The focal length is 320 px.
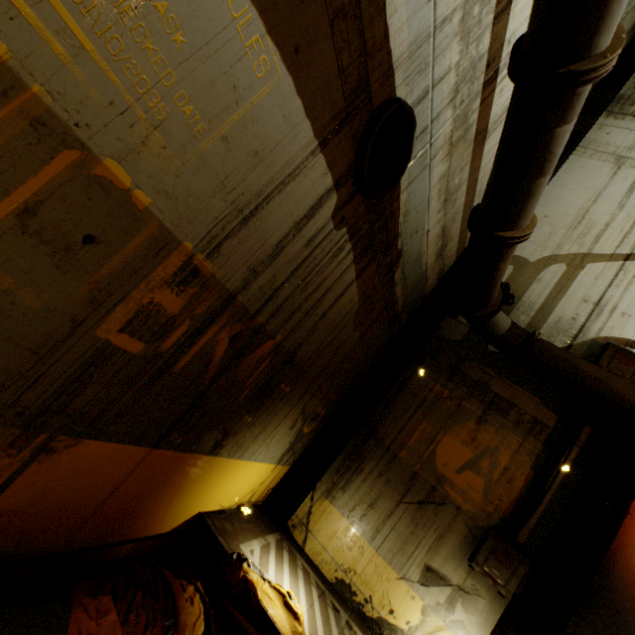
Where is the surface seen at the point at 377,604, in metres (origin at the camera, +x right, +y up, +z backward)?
(0.87, -4.16, -4.60)

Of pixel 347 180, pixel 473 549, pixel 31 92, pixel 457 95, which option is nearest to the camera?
pixel 31 92

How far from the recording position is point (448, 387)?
565 cm

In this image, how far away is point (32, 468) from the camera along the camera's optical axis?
1.98 meters

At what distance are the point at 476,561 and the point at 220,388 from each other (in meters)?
4.32

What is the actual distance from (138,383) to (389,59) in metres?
3.02

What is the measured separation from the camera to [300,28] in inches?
70.6

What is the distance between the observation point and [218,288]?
2328 millimetres

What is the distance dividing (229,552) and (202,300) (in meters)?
3.16

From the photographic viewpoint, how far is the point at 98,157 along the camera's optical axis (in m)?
1.43

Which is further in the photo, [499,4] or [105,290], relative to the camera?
[499,4]

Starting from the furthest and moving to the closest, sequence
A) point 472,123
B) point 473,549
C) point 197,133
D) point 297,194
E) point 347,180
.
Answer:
1. point 473,549
2. point 472,123
3. point 347,180
4. point 297,194
5. point 197,133

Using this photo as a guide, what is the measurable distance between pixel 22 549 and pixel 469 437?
548 centimetres

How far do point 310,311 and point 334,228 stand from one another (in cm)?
91

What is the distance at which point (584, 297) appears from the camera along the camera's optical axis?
5.71 meters

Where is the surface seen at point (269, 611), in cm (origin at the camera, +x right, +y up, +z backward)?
(-50, -305, -329)

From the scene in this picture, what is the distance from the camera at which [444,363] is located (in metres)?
5.86

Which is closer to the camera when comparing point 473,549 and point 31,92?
point 31,92

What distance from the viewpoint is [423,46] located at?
2.59m

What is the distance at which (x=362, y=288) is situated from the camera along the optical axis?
405 cm

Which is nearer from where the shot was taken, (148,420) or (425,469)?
(148,420)

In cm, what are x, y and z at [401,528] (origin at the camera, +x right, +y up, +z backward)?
(130, -327, -493)

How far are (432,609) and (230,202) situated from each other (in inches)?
227
